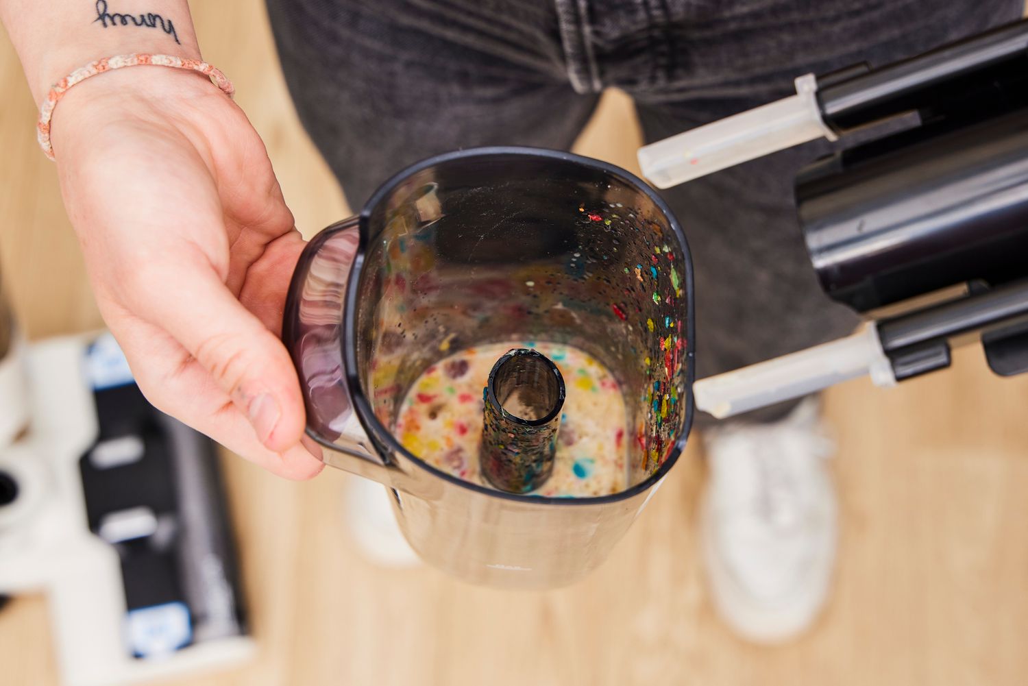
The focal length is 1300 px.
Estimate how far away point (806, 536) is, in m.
0.92
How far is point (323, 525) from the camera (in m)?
0.94
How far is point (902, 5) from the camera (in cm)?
55.5
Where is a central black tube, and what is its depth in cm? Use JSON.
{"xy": [521, 421], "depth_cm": 45.7}
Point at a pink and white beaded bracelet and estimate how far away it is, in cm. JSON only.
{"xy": [118, 65], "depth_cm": 49.7}
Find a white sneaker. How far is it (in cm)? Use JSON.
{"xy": [770, 523], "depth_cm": 92.0}
